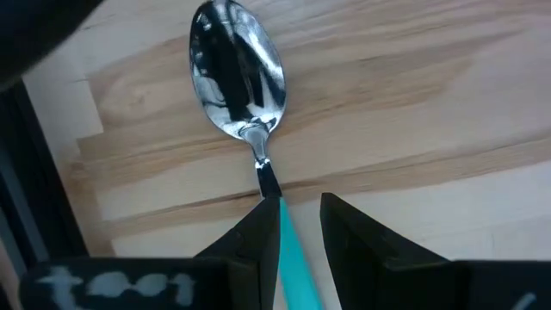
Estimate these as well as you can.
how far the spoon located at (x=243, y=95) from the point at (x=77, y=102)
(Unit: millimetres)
Around 86 millimetres
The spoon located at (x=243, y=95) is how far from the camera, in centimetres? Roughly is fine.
Around 13 centimetres
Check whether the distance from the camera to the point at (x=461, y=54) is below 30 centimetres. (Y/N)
Y
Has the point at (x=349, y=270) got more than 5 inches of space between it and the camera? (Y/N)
N
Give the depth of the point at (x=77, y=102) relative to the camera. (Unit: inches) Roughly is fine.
Around 6 inches
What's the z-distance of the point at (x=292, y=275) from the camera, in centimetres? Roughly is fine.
Around 15 centimetres
